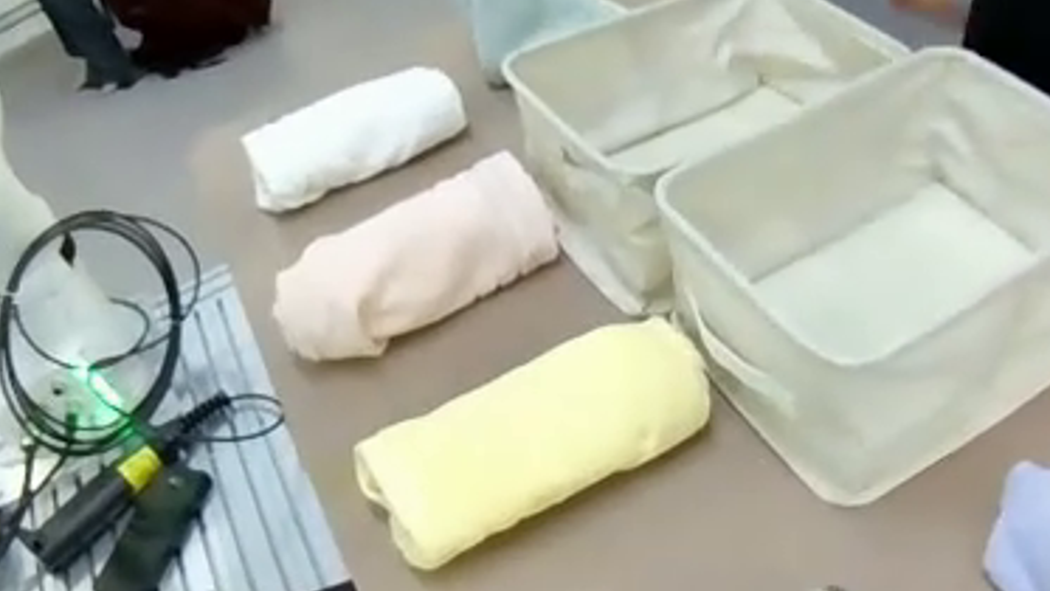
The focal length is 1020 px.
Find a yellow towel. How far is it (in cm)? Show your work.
Location: (620, 395)
Endpoints: (385, 511), (698, 355)
Size in pixels = √((698 − 385)² + (511 − 355)²) = 350 px
Actual size ≈ 22.2 cm
Depth = focal length × actual size / size in pixels = 1020 × 22.2 / 350 = 64.7 cm
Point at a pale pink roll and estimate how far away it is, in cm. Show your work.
Location: (451, 246)
Endpoints: (281, 330), (540, 201)
Size in pixels = √((540 − 281)² + (330 − 201)²) = 289 px
Actual size ≈ 22.9 cm
Depth = focal length × actual size / size in pixels = 1020 × 22.9 / 289 = 80.8 cm
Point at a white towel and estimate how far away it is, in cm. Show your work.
Location: (370, 128)
Endpoints: (255, 176), (458, 92)
Size in pixels = √((458 − 255)² + (176 − 92)²) = 220 px
Actual size ≈ 21.3 cm
Depth = focal length × actual size / size in pixels = 1020 × 21.3 / 220 = 98.8 cm
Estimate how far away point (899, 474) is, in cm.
60.7
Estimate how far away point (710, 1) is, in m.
0.886
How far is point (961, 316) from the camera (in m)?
0.533
